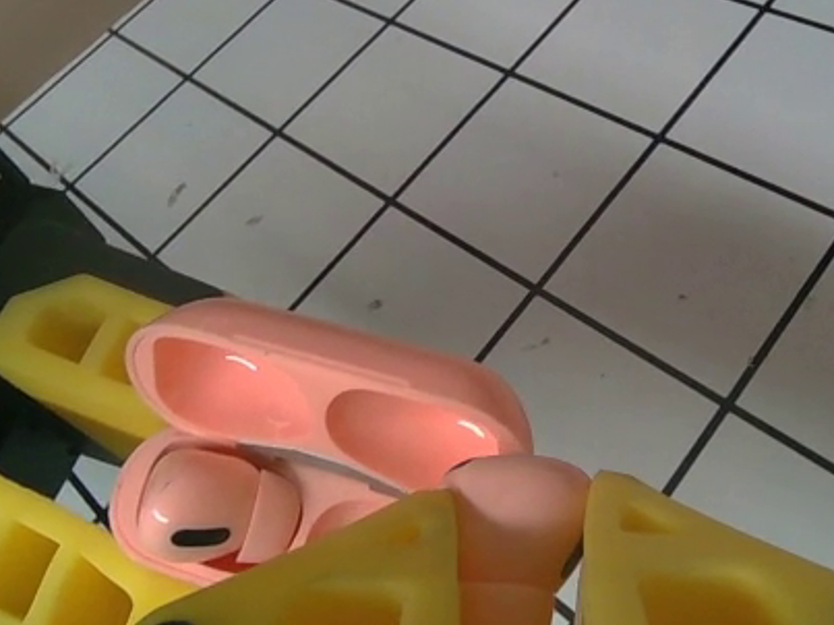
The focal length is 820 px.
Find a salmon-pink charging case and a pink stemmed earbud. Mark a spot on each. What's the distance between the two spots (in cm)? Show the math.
Salmon-pink charging case: pixel (307, 421), depth ≈ 11.3 cm
Pink stemmed earbud: pixel (212, 503), depth ≈ 11.1 cm
Offset in the image plane ≈ 1.7 cm
Depth offset = 11.3 - 11.1 = 0.2 cm
Distance = √(offset in the image plane² + depth offset²) = √(1.7² + 0.2²) = 1.7 cm
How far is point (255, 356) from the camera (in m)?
0.111
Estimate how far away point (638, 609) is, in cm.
6.5
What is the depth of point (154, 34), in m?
0.573
